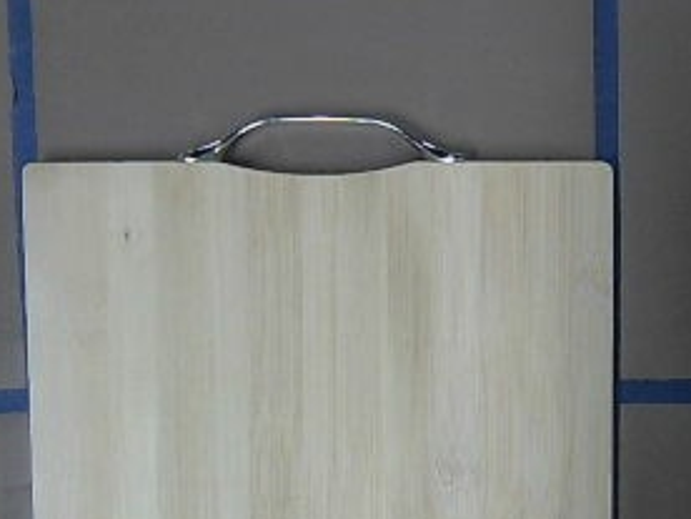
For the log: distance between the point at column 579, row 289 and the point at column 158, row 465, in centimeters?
Around 19.0 cm.
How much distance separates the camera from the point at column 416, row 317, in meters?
Around 0.480 m.
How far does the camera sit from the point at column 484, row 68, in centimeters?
Around 48.4 cm.
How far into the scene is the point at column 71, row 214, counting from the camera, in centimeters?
Around 50.6 cm.
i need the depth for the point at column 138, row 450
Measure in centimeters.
Around 49.8 cm.
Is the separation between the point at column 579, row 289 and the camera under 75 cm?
Yes.
